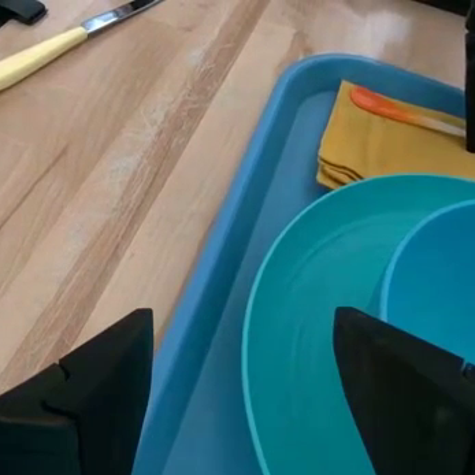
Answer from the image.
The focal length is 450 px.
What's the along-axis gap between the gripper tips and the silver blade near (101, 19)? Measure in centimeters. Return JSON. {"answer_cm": 31.3}
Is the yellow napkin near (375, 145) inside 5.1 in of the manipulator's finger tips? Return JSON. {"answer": false}
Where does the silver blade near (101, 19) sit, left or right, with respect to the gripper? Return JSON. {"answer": "left"}
